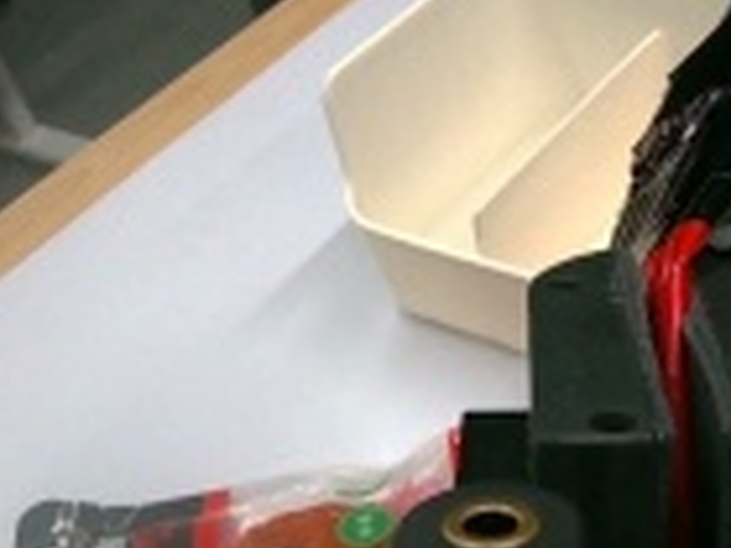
Prompt: Pixel (409, 472) — depth? No need to be exact. Don't use digits.
Response: thirty-six centimetres

Prompt: In three-dimensional space, how far apart are pixel (300, 206) and pixel (347, 227)? No need to be exact. Don't use digits.
Response: three centimetres

Prompt: Which is nearer to us in this shot, pixel (75, 498) or pixel (300, 206)?
Response: pixel (75, 498)

Prompt: Can you tell if pixel (300, 49) is closer to the camera than pixel (446, 227)?
Response: no

Prompt: How far from pixel (75, 498) is pixel (409, 472)? No need to be exact. Don't use digits.
Response: twelve centimetres

Prompt: How far back from the lens is pixel (164, 101)? No need to be exact. Don't use digits.
Response: sixty-five centimetres

